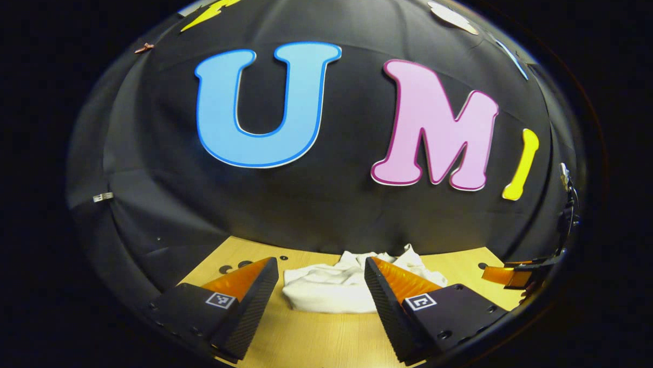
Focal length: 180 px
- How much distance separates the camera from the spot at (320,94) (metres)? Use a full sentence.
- Seen from the camera, the spot at (320,94) lies at a depth of 0.281m.
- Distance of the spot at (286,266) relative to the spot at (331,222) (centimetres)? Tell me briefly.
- Straight-line distance, the spot at (331,222) to the spot at (286,266): 21.4cm.
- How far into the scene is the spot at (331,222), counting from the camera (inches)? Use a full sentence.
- Along the camera's viewing axis, the spot at (331,222) is 17.2in out.
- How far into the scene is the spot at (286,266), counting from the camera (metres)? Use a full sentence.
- The spot at (286,266) sits 0.457m from the camera.
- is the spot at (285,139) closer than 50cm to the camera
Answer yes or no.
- Yes
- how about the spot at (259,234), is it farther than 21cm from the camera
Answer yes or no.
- Yes
